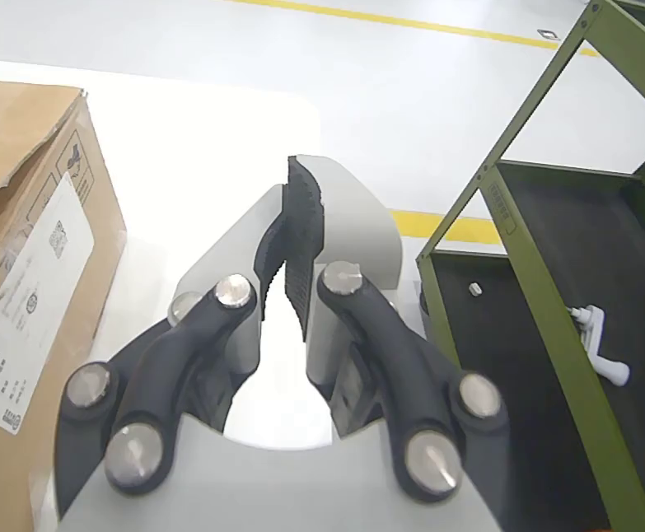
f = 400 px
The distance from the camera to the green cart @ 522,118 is 66.3 cm.
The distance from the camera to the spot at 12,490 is 22.6 cm.
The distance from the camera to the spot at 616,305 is 68.3 cm.
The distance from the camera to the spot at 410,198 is 130.9 cm.
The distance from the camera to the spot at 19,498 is 23.5 cm.
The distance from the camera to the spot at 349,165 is 133.9 cm.
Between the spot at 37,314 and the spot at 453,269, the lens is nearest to the spot at 37,314.
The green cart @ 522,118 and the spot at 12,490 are 77.7 cm apart.
